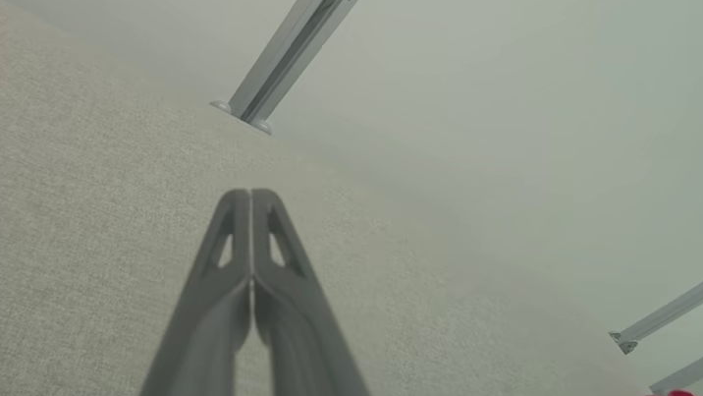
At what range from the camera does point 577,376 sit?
510 millimetres

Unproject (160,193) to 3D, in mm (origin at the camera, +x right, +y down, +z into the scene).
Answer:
(-118, -3, 285)

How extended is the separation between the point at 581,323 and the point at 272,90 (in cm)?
52.1

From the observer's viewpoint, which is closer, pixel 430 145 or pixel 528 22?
pixel 528 22

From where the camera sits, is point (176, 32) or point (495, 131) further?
point (495, 131)

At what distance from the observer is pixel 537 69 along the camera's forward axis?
785mm

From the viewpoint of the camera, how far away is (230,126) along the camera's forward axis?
0.426m

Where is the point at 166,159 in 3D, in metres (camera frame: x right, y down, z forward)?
(-0.127, -0.026, 0.316)

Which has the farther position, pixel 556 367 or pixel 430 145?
pixel 430 145

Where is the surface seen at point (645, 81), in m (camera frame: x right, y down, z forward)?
(0.451, -0.184, 0.822)

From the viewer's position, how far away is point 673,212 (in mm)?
1008

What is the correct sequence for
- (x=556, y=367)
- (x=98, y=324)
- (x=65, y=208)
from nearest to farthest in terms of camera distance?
(x=98, y=324)
(x=65, y=208)
(x=556, y=367)

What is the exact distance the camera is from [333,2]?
0.677 meters

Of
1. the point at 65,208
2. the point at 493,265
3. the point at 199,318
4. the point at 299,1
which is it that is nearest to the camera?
the point at 199,318

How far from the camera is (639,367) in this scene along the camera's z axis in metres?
1.249

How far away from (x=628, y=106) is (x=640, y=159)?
0.120 m

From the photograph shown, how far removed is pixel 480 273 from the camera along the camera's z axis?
54.5 cm

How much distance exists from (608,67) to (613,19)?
0.077 metres

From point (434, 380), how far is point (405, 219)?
0.671 ft

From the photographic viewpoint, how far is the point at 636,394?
59.5 cm

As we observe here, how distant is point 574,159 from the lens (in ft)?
2.964

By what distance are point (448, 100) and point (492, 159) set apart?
149 mm

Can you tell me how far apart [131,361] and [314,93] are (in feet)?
1.992
